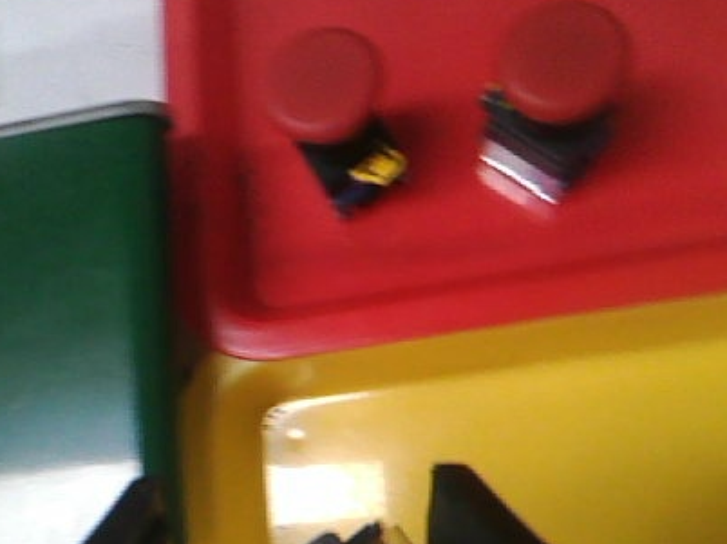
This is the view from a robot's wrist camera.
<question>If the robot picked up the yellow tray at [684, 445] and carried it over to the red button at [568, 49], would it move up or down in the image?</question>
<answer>up</answer>
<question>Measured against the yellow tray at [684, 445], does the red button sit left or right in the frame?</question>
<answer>left</answer>
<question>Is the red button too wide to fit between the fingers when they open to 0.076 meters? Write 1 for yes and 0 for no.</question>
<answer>0</answer>
